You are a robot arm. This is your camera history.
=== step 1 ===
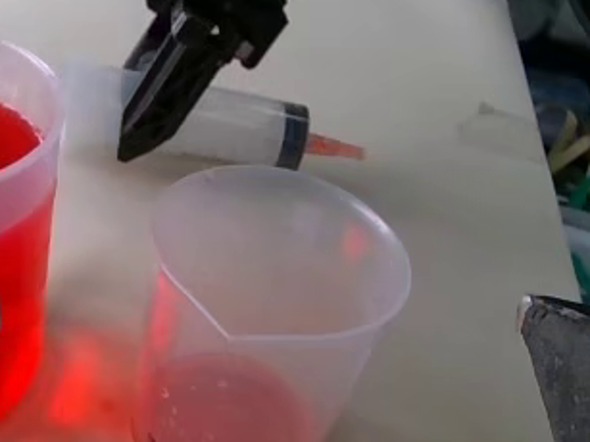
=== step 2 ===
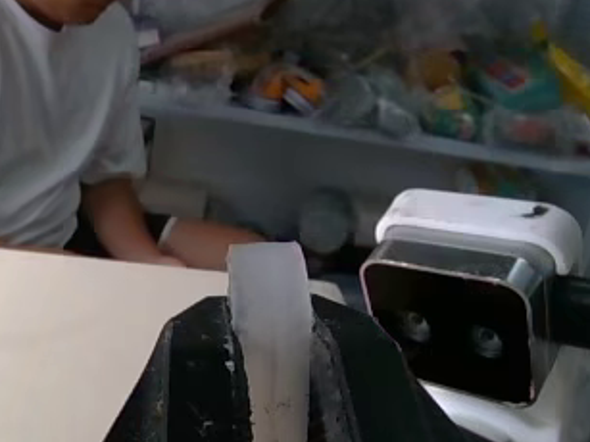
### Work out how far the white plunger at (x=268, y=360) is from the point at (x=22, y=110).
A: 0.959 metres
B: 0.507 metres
A: 0.959 metres

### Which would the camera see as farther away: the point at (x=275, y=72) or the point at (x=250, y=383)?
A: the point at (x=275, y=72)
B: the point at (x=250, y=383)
A: the point at (x=275, y=72)

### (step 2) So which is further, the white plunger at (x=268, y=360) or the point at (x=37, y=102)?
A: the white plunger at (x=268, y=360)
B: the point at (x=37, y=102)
B: the point at (x=37, y=102)

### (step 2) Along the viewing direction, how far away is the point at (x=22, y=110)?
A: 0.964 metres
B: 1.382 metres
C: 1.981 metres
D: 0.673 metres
A: 0.964 metres

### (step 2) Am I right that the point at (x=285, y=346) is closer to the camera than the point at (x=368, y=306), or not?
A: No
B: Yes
B: Yes

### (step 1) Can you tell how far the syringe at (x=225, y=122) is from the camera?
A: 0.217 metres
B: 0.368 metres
B: 0.368 metres

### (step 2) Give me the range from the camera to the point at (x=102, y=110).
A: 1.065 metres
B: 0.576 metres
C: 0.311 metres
A: 1.065 metres

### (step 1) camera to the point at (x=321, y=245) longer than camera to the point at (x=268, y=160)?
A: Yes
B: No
B: No

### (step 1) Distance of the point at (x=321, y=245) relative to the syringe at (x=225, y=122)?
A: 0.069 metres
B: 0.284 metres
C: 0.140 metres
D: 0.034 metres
C: 0.140 metres

